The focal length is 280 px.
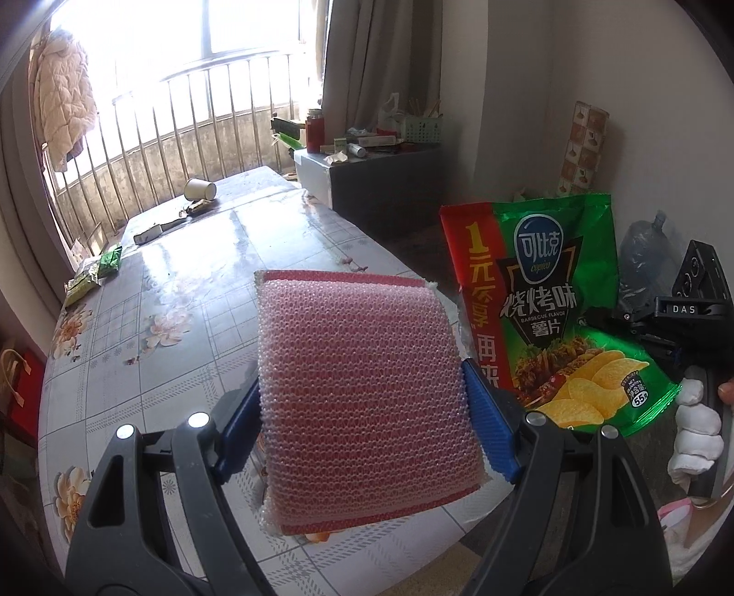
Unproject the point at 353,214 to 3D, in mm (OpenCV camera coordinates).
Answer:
(-57, -299, 1068)

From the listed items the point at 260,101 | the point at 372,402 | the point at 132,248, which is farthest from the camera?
the point at 260,101

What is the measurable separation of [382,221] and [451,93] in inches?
28.44

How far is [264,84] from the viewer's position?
1550 mm

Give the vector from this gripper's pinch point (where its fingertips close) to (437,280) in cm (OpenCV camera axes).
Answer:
(26.9, -7.9, 94.4)

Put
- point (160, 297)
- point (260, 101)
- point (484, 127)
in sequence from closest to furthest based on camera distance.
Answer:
point (160, 297) → point (484, 127) → point (260, 101)

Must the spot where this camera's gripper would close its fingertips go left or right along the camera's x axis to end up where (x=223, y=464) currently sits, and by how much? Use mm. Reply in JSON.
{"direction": "left", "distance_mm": 41}

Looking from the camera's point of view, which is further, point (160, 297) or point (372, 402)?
point (160, 297)

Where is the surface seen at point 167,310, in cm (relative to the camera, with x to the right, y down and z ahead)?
(-26.6, 2.4, 30.3)

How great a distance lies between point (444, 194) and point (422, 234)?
259 millimetres

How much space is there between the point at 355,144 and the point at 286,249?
78.7cm

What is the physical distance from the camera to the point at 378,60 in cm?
95.0

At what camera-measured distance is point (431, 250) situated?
122.8 centimetres

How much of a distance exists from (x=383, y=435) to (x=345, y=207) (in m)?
1.010

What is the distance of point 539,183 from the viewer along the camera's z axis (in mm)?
1385

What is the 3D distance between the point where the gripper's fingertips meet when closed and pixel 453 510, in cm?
13.8

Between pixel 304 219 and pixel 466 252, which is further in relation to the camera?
pixel 304 219

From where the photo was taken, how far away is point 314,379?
0.305 feet

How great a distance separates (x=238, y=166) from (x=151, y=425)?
2181mm

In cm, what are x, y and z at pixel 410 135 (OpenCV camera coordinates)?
(17.9, -66.9, 107.2)

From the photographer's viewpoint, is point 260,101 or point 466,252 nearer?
point 466,252

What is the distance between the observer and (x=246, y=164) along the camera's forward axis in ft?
6.265

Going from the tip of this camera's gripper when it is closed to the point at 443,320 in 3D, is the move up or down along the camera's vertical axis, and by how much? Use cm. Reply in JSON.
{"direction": "up", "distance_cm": 2.2}

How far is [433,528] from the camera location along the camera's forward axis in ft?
0.462

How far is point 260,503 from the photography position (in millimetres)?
153

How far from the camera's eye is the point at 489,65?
0.810 m

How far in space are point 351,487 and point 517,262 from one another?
0.191 m
